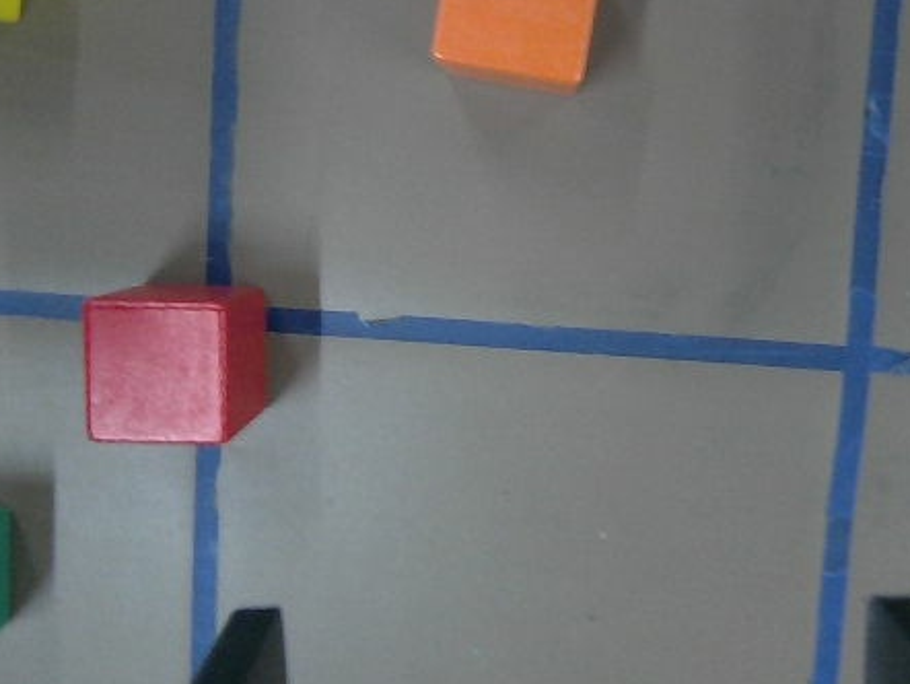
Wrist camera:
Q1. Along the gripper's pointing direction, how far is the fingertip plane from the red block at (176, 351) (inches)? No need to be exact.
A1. 6 in.

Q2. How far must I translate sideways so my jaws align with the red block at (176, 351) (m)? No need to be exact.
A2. Left 0.12 m.

